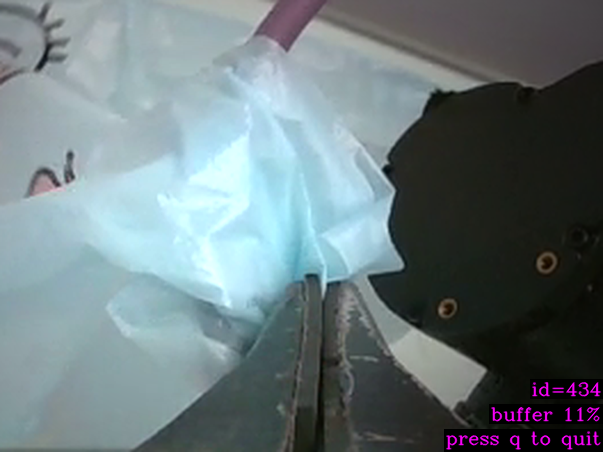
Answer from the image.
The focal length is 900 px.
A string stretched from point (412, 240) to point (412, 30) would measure 64.8 cm.
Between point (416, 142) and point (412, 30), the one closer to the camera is point (416, 142).
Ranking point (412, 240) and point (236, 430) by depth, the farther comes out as point (412, 240).
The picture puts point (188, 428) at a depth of 8.9 cm.
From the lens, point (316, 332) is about 12.1 cm away.
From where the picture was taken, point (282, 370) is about 10.5 cm away.
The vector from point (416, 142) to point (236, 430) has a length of 12.0 cm.
